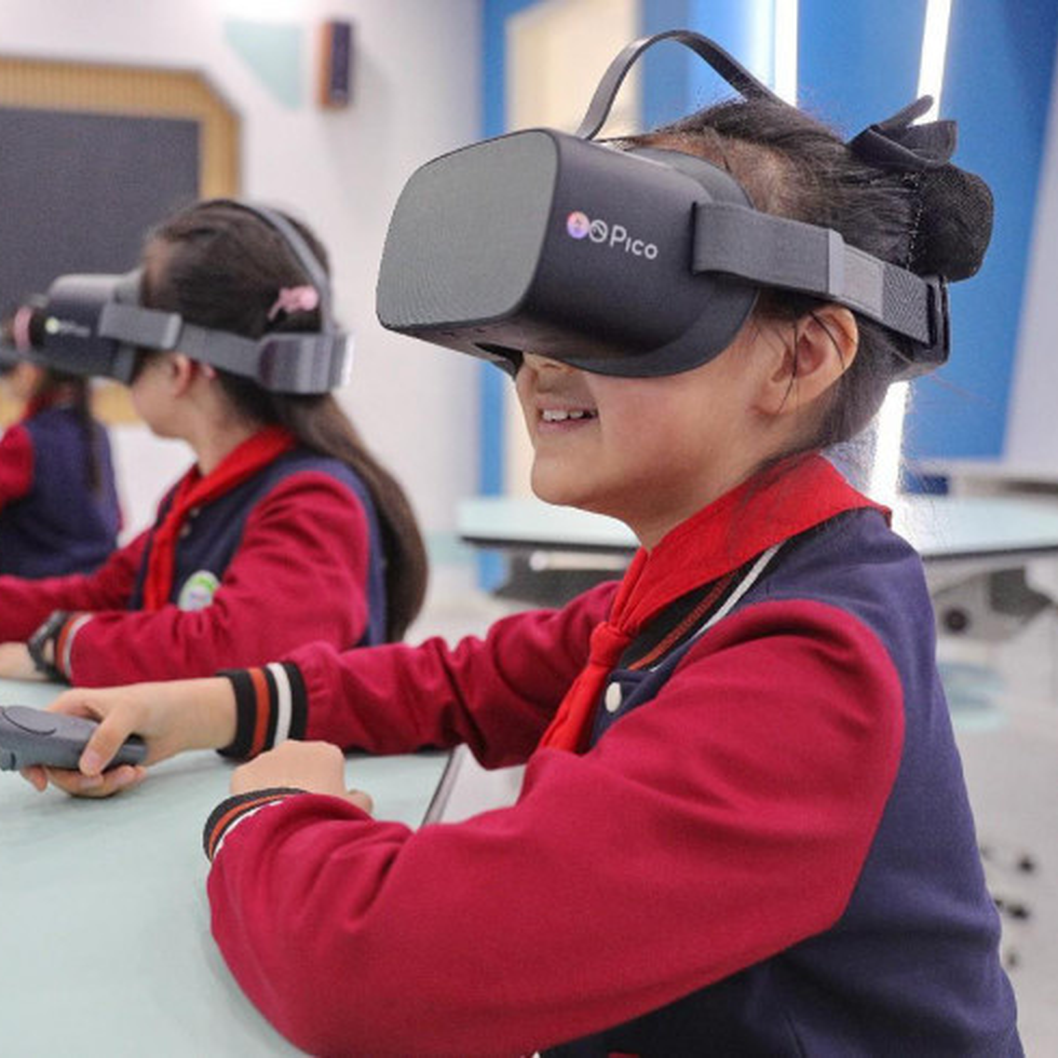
How far off is the black vr headset @ (620, 251) from the handheld vr controller @ (46, 739) (centimetres)?
That's roughly 43.0 cm.
Please check if the black vr headset @ (620, 251)'s width goes beyond 19 cm.
no
What is the longest measurement of the black vr headset @ (620, 251) (centimetres)?
24.3 cm end to end.
Let me know the depth of the black vr headset @ (620, 251). Answer in centimetres.
It's about 82.2 cm away.
